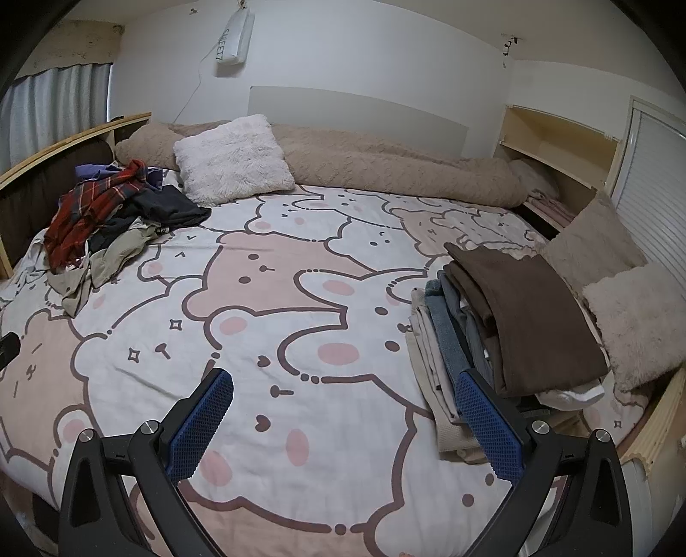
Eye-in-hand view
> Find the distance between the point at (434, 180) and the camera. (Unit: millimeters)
Around 1042 mm.
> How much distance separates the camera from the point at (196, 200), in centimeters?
About 70.7 cm from the camera.
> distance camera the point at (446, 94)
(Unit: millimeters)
About 1024 mm.
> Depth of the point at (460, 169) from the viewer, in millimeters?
Somewhere near 1103 mm.
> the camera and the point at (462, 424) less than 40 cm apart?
yes
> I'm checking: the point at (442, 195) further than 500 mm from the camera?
yes
